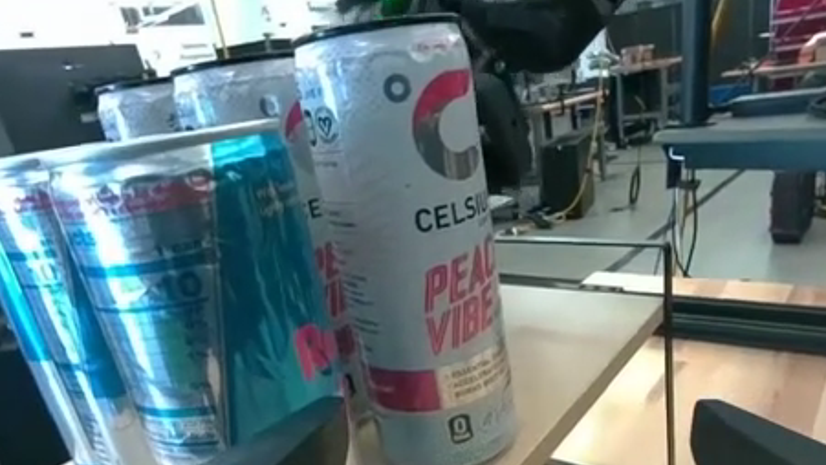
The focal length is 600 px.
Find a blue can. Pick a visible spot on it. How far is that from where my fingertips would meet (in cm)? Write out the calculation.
Where the fingertips would meet: pixel (521, 424), depth ~ 11.0 cm
Blue can: pixel (178, 207), depth ~ 12.0 cm
Forward = object depth - fingertip depth = 12.0 - 11.0 = 1.0 cm
Right of the fingertips ~ -6.9 cm
Down from the fingertips ~ -4.2 cm
Distance = sqrt(forward**2 + right**2 + down**2) = sqrt(1.0**2 + (-6.9)**2 + (-4.2)**2) = 8.1 cm
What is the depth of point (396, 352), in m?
0.203
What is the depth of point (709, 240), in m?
3.487
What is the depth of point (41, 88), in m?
2.383
